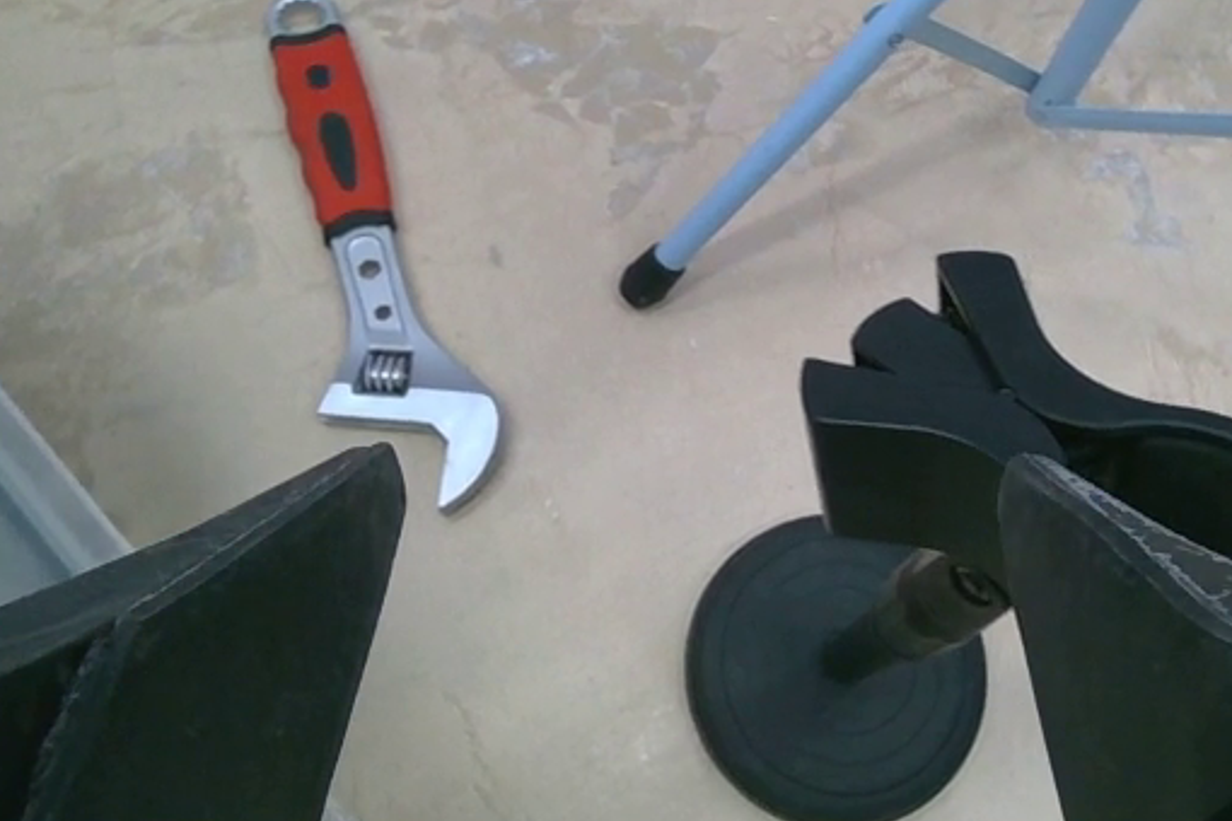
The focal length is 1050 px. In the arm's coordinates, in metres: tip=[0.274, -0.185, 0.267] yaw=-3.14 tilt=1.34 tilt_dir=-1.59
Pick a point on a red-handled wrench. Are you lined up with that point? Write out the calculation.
Red-handled wrench: pixel (361, 264)
Spot straight below the gripper: (656, 714)
Offset right in the image ≈ -0.128 m
Offset up in the image ≈ 0.166 m
Image right, in the arm's axes = (cos(yaw), sin(yaw)) = (cos(-3.14), sin(-3.14)) = (-1.000, -0.002)
Image up, in the arm's axes = (-sin(yaw), cos(yaw)) = (0.002, -1.000)
Move = offset right * image right + offset up * image up = -0.128 * (-1.000, -0.002) + 0.166 * (0.002, -1.000) = (0.128, -0.166) m
New position = tip + move = (0.274, -0.185) + (0.128, -0.166) = (0.402, -0.351) m
Distance to move = sqrt(0.128^2 + (-0.166)^2) = 0.210 m
Lined up (within 0.02 m)? 0.210 >= 0.02, so no
